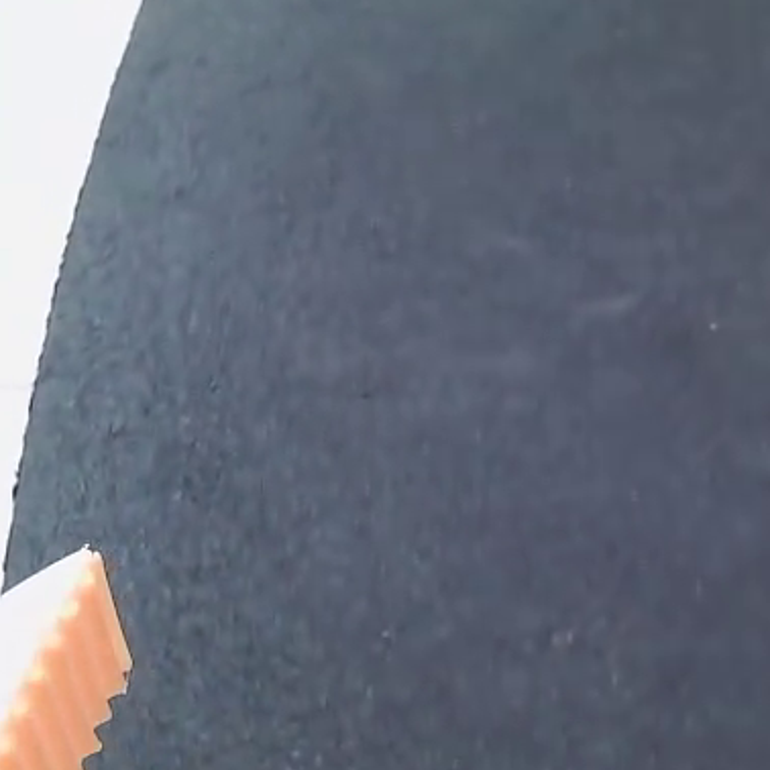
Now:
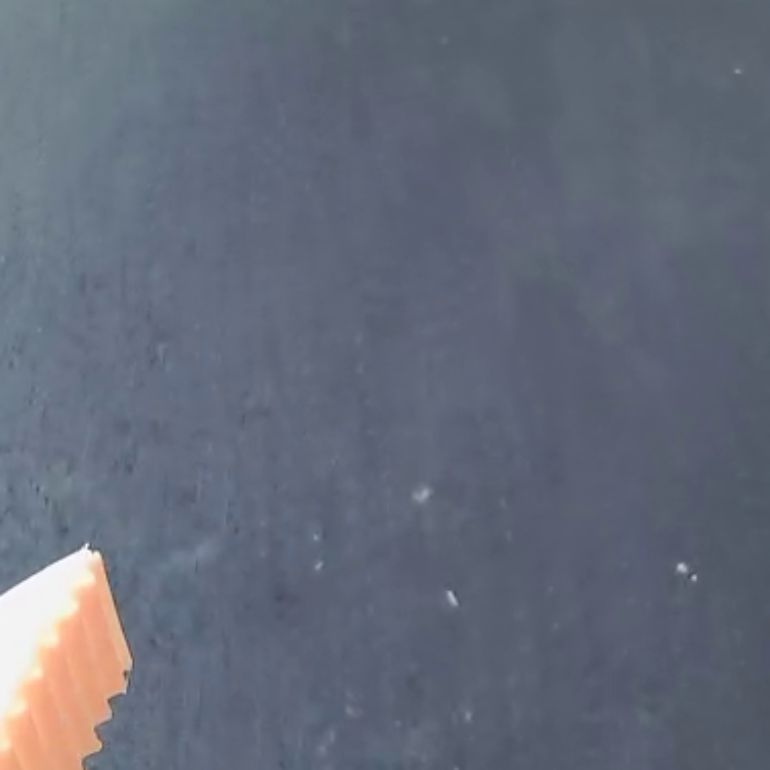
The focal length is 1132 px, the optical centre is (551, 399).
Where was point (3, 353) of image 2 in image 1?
[451, 144]
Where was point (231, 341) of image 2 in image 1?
[651, 167]
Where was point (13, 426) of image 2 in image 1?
[458, 196]
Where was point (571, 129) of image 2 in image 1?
out of view
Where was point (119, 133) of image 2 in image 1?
[555, 13]
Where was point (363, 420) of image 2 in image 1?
[753, 236]
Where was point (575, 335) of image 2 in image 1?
out of view
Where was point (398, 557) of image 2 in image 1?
out of view
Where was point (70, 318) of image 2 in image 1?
[515, 130]
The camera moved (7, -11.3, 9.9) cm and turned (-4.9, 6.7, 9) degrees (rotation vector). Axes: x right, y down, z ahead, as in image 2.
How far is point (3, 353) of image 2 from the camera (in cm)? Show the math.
In image 1: (451, 144)
Lens distortion: too large to triangulate
Estimated depth: about 32.8 cm
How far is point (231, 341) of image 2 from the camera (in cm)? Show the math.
In image 1: (651, 167)
Lens distortion: too large to triangulate
Estimated depth: about 33.5 cm
